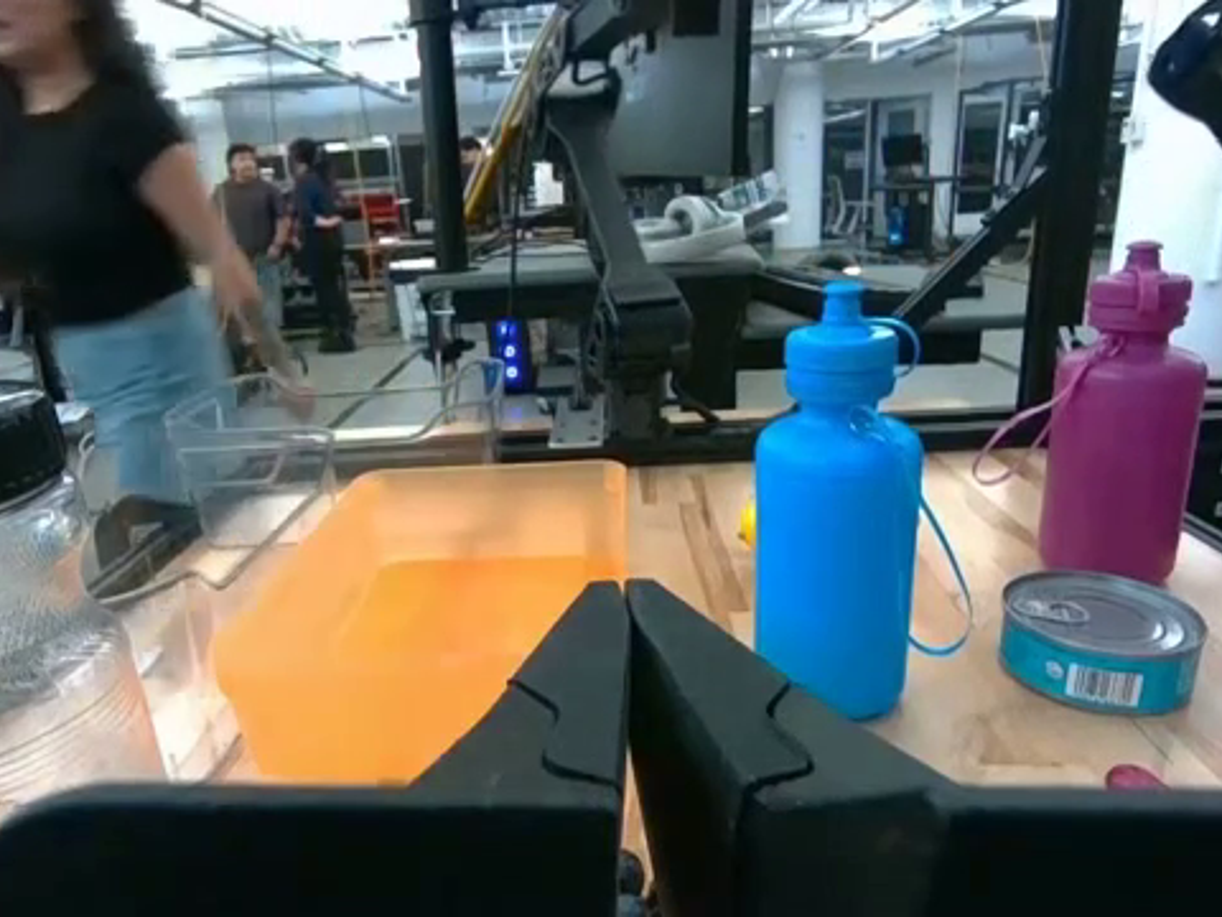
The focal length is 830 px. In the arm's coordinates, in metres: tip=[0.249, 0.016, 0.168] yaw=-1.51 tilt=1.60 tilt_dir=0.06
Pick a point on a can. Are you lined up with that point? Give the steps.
Can: pixel (1106, 635)
Going straight down, the gripper lands: below the image
Error right in the image: about 0.239 m
Error up in the image: about 0.242 m
Image right, in the arm's axes = (cos(yaw), sin(yaw)) = (cos(-1.51), sin(-1.51)) = (0.061, -0.998)
Image up, in the arm's axes = (-sin(yaw), cos(yaw)) = (0.998, 0.061)
Move = error right * image right + error up * image up = 0.239 * (0.061, -0.998) + 0.242 * (0.998, 0.061) = (0.256, -0.224) m
New position = tip + move = (0.249, 0.016) + (0.256, -0.224) = (0.505, -0.208) m
Distance to move = sqrt(0.256^2 + (-0.224)^2) = 0.340 m
Lined up (within 0.02 m)? 0.340 >= 0.02, so no
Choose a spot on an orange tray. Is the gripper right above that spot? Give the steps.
Orange tray: pixel (408, 607)
Going straight down, the gripper lands: below the image
Error right in the image: about -0.116 m
Error up in the image: about 0.376 m
Image right, in the arm's axes = (cos(yaw), sin(yaw)) = (cos(-1.51), sin(-1.51)) = (0.061, -0.998)
Image up, in the arm's axes = (-sin(yaw), cos(yaw)) = (0.998, 0.061)
Move = error right * image right + error up * image up = -0.116 * (0.061, -0.998) + 0.376 * (0.998, 0.061) = (0.368, 0.139) m
New position = tip + move = (0.249, 0.016) + (0.368, 0.139) = (0.617, 0.155) m
Distance to move = sqrt(0.368^2 + 0.139^2) = 0.393 m
Lined up (within 0.02 m)? 0.393 >= 0.02, so no
